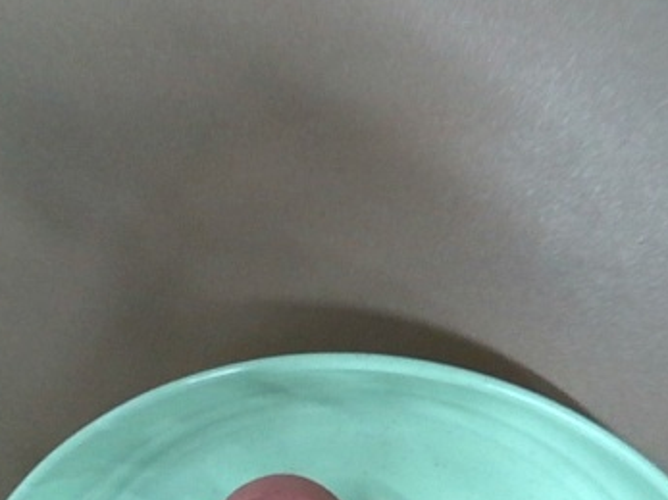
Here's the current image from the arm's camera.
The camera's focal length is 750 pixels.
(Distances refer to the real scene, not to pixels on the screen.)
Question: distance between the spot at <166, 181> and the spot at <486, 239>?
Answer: roughly 7.5 centimeters

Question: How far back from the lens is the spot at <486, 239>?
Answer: roughly 17.0 centimeters

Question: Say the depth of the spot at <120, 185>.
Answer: roughly 17.7 centimeters

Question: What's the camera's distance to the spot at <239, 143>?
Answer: roughly 17.3 centimeters

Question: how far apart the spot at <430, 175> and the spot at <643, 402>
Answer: roughly 7.3 centimeters

